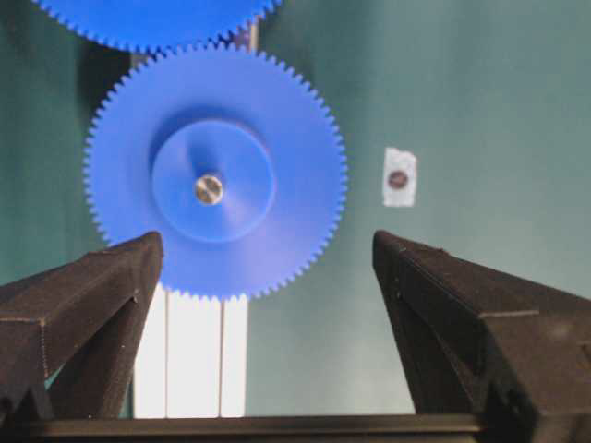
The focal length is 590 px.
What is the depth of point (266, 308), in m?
0.347
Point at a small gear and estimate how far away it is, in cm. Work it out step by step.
Pixel: (216, 151)
Edges: (86, 149), (344, 192)
Apparent size = √((344 − 86)² + (192 − 149)²) = 262 px
Physical size ≈ 12.3 cm
Depth = focal length × physical size / apparent size = 590 × 12.3 / 262 = 27.7 cm
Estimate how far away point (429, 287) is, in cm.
11.7
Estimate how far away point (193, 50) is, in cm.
26.6
